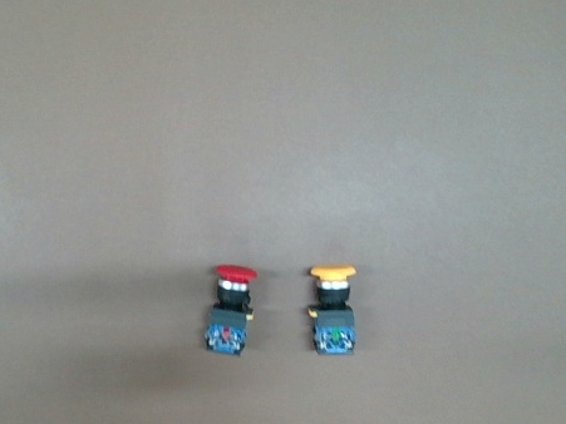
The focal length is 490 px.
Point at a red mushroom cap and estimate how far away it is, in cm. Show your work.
Pixel: (237, 274)
Edge pixels: (216, 270), (255, 277)
Size in the image = sqrt((255 - 216)**2 + (277 - 270)**2) = 40 px
Actual size ~ 3.6 cm
Distance = focal length * actual size / size in the image = 490 * 3.6 / 40 = 44.1 cm
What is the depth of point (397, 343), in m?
0.449
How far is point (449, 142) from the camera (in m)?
0.426
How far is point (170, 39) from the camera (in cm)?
44.0
